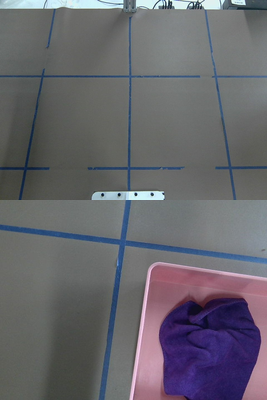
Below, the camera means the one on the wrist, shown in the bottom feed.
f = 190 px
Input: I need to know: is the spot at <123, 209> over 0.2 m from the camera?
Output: Yep
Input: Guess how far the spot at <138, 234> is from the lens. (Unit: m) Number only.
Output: 0.358
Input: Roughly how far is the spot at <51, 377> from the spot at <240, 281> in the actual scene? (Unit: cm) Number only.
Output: 35.5
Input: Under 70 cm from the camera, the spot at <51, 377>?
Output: Yep
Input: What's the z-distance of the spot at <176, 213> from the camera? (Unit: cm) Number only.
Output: 35.9
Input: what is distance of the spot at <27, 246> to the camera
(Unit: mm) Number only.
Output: 356
